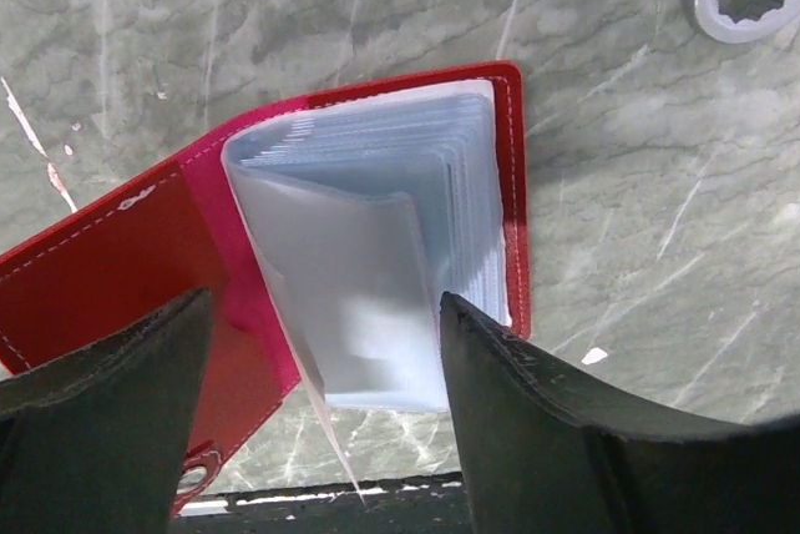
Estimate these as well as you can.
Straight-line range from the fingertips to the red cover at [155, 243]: forty-seven millimetres.
